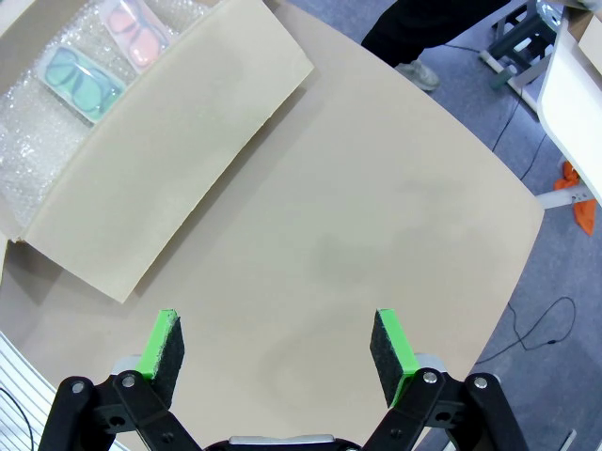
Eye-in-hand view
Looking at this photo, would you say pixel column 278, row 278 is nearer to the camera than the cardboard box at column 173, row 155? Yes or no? No.
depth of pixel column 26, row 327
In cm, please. 31.5cm.
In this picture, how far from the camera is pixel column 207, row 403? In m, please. About 0.341m from the camera.
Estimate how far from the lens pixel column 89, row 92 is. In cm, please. Pixel column 89, row 92 sits about 32.3cm away.
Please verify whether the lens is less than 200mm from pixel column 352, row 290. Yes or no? No.
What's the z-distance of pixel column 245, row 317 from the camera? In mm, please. I'd say 355mm.
